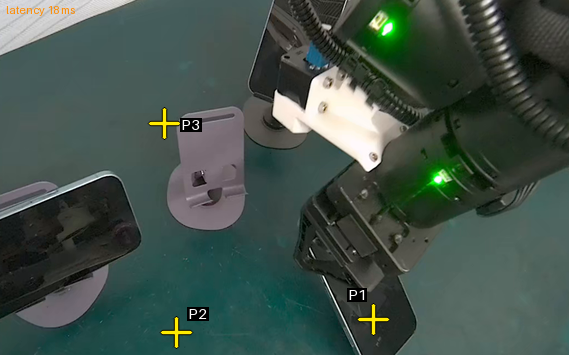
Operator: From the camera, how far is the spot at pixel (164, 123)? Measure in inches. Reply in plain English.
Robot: Roughly 17.1 inches from the viewpoint.
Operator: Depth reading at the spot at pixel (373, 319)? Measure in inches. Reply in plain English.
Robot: 12.2 inches.
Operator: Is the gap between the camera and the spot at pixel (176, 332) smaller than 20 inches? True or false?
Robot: true
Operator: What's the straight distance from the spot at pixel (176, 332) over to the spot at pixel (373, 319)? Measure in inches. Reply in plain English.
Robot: Estimated: 6.8 inches.
